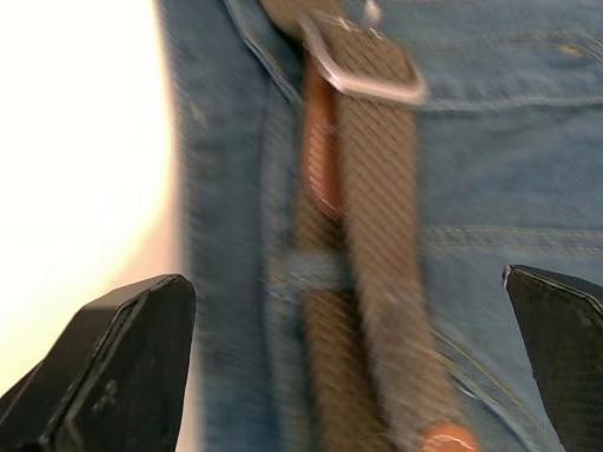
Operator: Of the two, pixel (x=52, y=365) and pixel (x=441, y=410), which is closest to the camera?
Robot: That would be pixel (x=52, y=365).
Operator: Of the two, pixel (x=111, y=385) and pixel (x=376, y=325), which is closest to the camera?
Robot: That would be pixel (x=111, y=385).
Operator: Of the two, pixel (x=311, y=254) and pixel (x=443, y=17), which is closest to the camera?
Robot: That would be pixel (x=311, y=254).
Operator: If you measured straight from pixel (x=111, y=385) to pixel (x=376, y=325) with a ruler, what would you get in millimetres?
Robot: About 73mm apart.
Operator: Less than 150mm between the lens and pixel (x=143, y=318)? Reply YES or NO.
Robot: YES.
